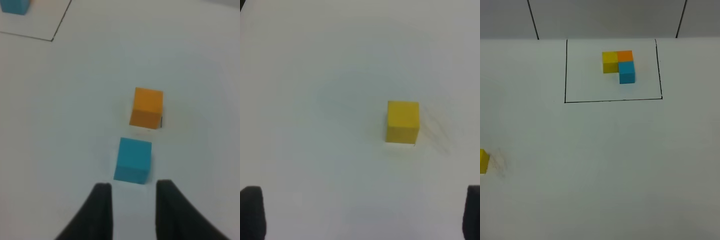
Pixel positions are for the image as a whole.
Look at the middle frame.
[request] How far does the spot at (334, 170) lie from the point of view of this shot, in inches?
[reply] About 13.6 inches from the camera.
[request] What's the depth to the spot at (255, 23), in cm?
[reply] The depth is 52.4 centimetres.
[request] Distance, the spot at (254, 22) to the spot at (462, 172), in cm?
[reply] Looks like 49.9 centimetres.
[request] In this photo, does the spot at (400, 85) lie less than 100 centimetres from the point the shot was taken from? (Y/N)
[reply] Y.
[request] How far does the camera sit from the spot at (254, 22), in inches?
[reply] Close to 20.7 inches.
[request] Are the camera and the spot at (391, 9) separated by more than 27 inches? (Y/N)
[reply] N.
